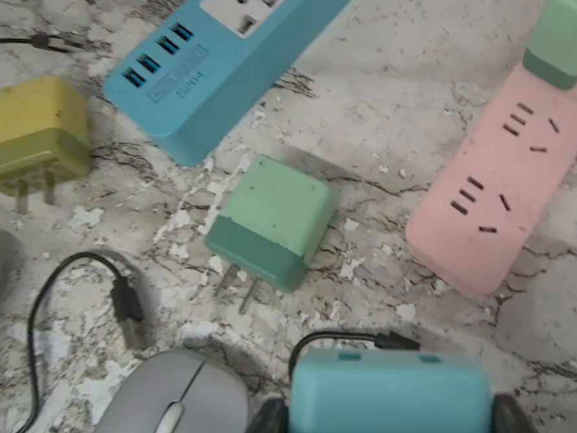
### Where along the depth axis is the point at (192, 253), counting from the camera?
224 mm

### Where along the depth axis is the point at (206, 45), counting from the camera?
220 mm

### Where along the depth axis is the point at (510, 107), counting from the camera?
179 mm

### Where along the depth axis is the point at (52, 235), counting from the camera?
243 mm

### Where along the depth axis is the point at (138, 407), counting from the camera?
187 mm

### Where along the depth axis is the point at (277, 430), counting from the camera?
91 mm

